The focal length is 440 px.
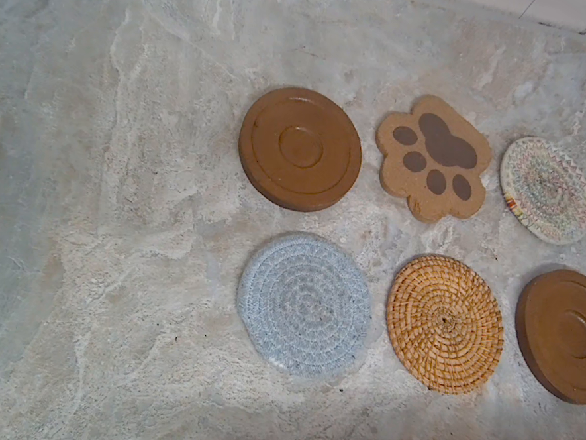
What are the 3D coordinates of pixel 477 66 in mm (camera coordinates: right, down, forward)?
(202, -156, 496)

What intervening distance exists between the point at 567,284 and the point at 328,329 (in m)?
0.24

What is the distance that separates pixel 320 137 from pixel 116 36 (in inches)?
7.82

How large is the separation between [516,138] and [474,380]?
0.808 feet

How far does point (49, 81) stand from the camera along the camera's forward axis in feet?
1.19

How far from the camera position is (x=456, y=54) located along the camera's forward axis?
1.620 ft

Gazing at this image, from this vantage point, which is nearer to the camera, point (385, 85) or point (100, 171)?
point (100, 171)

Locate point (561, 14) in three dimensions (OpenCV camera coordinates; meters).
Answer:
(0.333, -0.237, 0.564)

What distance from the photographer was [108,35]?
15.41 inches

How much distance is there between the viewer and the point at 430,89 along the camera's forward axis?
1.529 feet

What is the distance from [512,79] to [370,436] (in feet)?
1.28

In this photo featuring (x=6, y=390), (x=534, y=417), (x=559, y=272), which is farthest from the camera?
(x=559, y=272)

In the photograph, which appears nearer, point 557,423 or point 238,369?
point 238,369

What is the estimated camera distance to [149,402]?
0.30 m

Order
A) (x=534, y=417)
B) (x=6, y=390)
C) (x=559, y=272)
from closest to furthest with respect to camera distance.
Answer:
1. (x=6, y=390)
2. (x=534, y=417)
3. (x=559, y=272)

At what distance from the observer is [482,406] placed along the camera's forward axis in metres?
0.36

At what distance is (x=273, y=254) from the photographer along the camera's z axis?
356mm

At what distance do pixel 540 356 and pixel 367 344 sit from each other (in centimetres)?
15.4

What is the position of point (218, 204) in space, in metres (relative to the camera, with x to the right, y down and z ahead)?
(-0.062, -0.011, 0.365)

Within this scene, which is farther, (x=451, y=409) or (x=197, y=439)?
(x=451, y=409)

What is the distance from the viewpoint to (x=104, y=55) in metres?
0.38

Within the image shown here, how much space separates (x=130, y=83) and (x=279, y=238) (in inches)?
7.03

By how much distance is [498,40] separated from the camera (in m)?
0.52
